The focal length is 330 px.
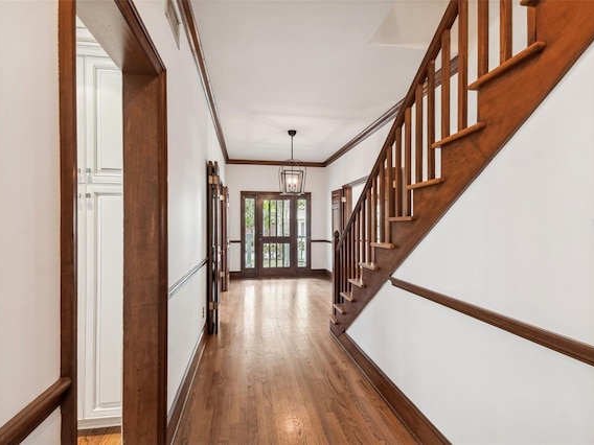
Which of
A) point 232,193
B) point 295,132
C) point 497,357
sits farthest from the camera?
point 232,193

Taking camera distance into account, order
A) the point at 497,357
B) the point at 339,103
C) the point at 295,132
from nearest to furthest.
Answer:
1. the point at 497,357
2. the point at 339,103
3. the point at 295,132

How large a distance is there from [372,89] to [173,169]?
8.44ft

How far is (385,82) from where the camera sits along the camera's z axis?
343 centimetres

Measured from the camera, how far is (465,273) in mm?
1509

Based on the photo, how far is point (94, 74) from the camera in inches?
72.3

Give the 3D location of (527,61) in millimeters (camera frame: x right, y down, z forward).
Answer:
(833, -584, 1185)

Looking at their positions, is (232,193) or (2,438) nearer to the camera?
(2,438)

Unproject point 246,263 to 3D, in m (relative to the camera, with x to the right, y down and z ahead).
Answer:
(-1.14, 0.93, 7.34)

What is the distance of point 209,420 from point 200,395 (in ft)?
1.05

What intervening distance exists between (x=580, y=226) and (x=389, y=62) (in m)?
2.49

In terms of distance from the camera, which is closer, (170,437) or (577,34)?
(577,34)

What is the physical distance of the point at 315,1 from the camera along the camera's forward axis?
7.08 ft

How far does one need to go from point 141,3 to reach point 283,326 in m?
3.36

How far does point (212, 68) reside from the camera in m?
3.11

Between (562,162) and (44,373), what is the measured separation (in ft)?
5.12

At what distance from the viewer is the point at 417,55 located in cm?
291

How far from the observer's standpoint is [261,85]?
11.4ft

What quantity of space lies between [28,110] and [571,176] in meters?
1.46

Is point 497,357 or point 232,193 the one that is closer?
point 497,357

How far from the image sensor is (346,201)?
6280mm

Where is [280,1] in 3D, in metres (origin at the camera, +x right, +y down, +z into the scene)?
(-0.11, -1.46, 2.16)

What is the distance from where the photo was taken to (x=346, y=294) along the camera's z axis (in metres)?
3.21
